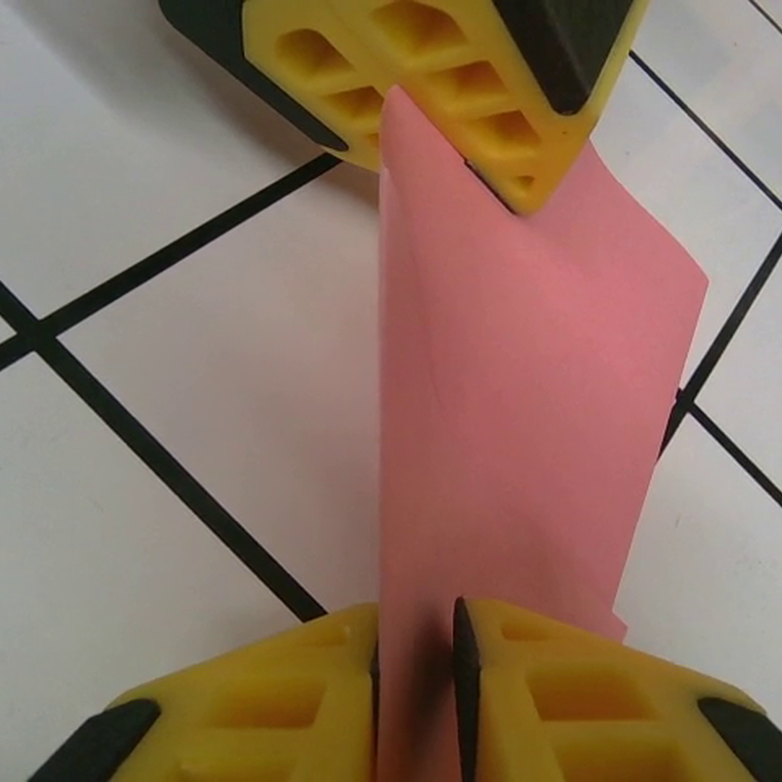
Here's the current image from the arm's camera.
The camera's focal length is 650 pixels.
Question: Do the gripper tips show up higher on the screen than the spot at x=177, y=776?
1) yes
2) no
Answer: 1)

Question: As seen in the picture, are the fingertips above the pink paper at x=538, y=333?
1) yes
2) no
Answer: 2)

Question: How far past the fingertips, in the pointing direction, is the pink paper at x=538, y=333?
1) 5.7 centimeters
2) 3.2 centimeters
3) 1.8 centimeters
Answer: 1)

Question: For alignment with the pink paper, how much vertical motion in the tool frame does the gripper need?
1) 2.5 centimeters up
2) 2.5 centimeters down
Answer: 1)

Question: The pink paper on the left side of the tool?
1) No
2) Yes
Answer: 1)

